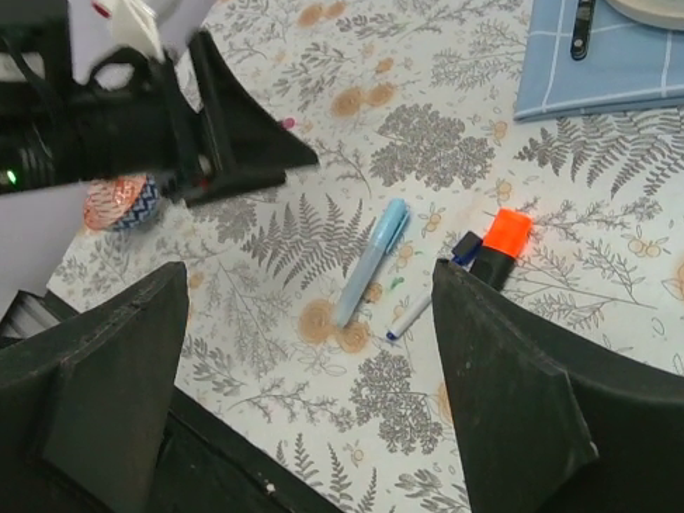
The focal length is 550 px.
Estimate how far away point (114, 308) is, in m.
0.106
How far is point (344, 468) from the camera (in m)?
0.404
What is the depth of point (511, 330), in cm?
9.5
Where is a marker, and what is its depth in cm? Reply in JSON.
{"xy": [385, 236], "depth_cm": 46.0}
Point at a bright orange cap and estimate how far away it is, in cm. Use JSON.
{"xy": [509, 232], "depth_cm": 40.0}
